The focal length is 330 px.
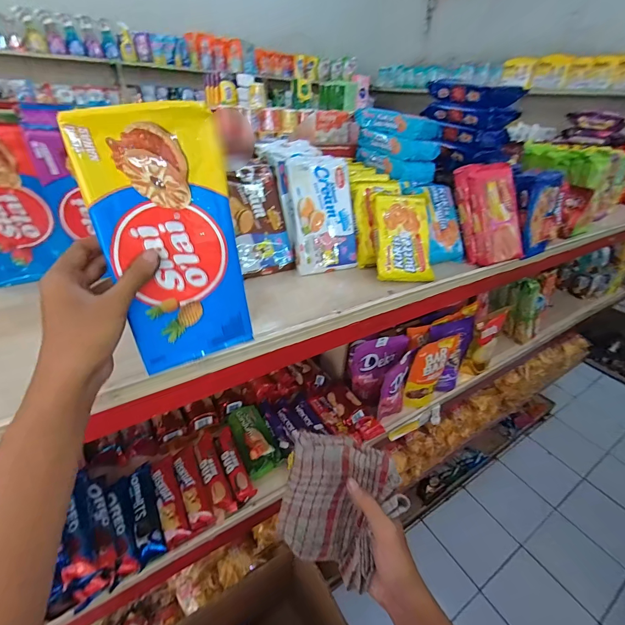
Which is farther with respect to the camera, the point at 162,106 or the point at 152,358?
the point at 152,358

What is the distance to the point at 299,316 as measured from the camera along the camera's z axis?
50.4cm

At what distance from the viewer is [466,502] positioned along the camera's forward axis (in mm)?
1569

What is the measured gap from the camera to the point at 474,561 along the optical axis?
1387mm

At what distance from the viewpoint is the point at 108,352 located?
26.5 centimetres

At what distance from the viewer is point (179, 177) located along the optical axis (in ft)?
0.954

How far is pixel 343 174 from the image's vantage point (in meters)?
0.629

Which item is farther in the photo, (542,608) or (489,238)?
(542,608)

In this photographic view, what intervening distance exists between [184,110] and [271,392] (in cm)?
66.4

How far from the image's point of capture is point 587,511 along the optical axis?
5.244ft

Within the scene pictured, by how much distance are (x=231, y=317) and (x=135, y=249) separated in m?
0.114

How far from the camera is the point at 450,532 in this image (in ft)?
4.799

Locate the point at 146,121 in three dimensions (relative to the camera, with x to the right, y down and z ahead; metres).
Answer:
(-0.131, -0.152, 0.262)

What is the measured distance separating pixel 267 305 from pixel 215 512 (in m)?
0.417

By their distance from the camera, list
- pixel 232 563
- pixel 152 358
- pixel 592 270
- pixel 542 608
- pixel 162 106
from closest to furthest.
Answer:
pixel 162 106
pixel 152 358
pixel 232 563
pixel 542 608
pixel 592 270

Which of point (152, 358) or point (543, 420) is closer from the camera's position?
point (152, 358)

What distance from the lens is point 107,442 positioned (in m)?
0.699

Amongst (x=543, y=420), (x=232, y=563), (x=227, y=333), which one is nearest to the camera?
(x=227, y=333)

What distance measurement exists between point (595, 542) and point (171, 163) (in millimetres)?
2180

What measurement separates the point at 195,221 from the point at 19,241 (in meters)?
0.400

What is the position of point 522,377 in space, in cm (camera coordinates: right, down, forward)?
(79.5, 24.7, 125.7)

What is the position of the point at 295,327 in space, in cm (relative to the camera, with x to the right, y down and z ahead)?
(-2.5, 2.1, 47.7)

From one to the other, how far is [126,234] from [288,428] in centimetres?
61.0
